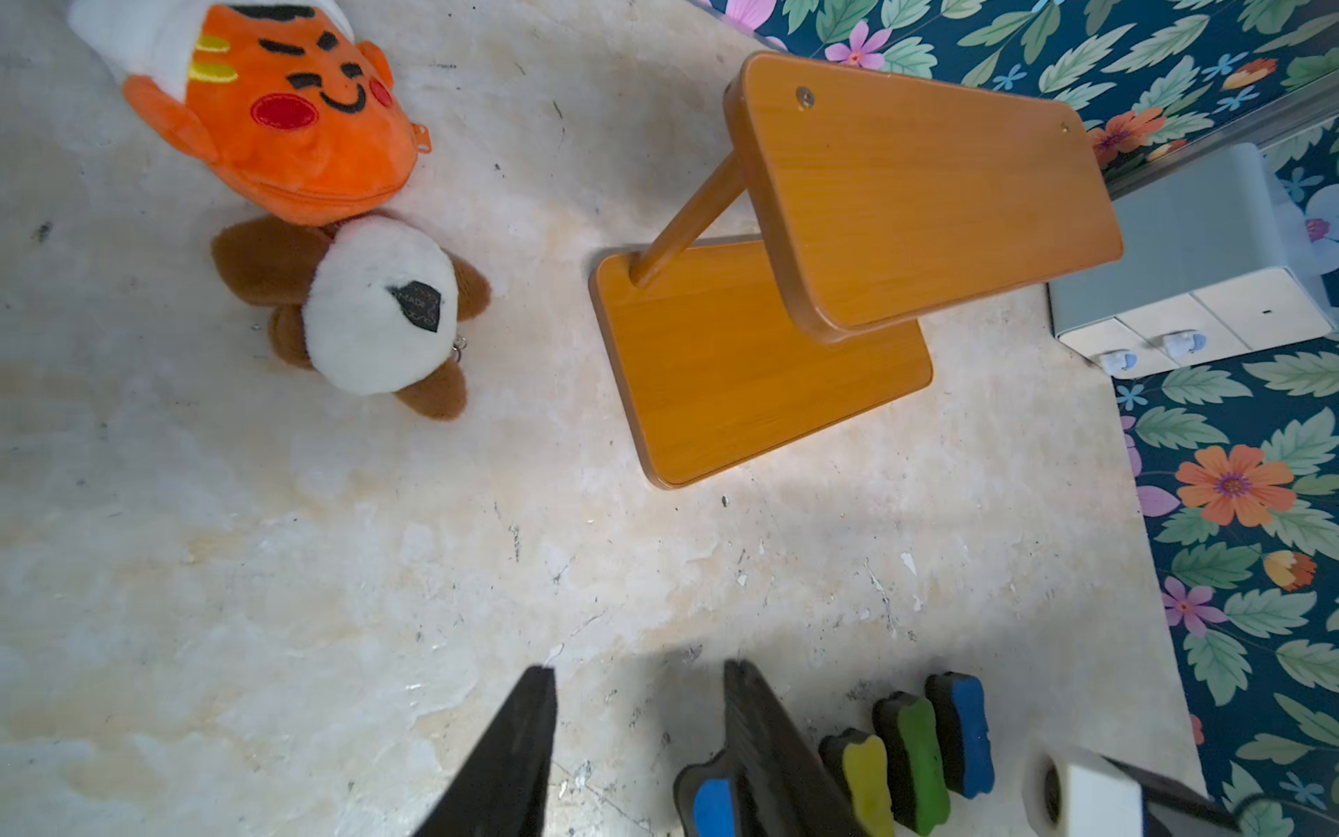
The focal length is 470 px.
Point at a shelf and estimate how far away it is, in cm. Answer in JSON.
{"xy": [922, 194], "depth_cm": 19.2}
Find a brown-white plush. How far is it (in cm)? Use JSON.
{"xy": [370, 312], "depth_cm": 19.0}
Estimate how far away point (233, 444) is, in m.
0.189
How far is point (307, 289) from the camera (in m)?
0.188
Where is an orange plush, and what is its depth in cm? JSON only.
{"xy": [289, 108], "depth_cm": 17.0}
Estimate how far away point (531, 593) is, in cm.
23.2
